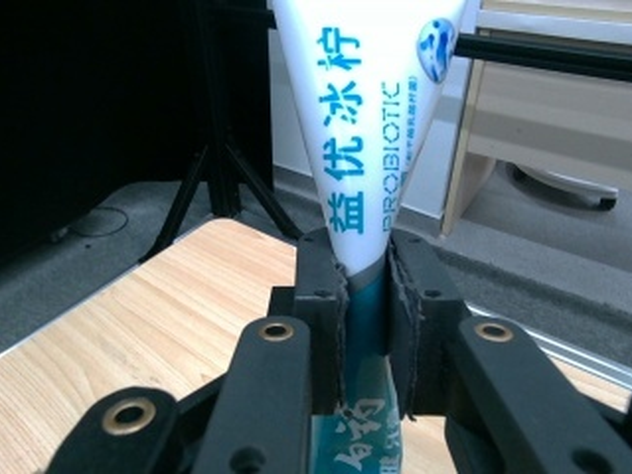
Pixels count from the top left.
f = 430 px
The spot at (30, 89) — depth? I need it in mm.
Around 1180 mm

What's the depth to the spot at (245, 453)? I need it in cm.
Around 4.9 cm

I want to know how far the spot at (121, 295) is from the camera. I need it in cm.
Around 43.8 cm

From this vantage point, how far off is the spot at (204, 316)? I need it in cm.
Around 41.4 cm

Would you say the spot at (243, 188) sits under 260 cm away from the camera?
Yep

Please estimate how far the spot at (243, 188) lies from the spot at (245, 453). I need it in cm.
Around 164.1 cm

